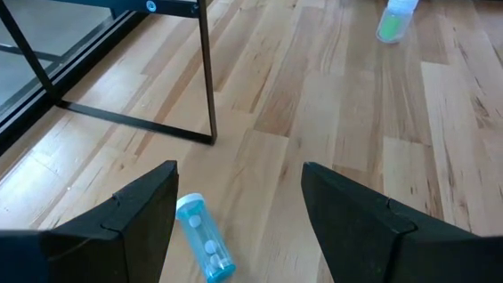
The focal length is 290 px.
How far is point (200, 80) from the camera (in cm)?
35.2
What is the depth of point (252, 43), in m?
0.403
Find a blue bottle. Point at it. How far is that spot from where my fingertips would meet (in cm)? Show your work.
Where the fingertips would meet: pixel (246, 175), depth ≈ 11.0 cm
Blue bottle: pixel (216, 264), depth ≈ 19.8 cm
Forward = object depth - fingertip depth = 19.8 - 11.0 = 8.8 cm
Right of the fingertips ≈ -1.2 cm
Down from the fingertips ≈ 7.7 cm
Straight-line distance = √(forward² + right² + down²) = √(8.8² + (-1.2)² + 7.7²) = 11.8 cm
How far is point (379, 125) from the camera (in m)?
0.289
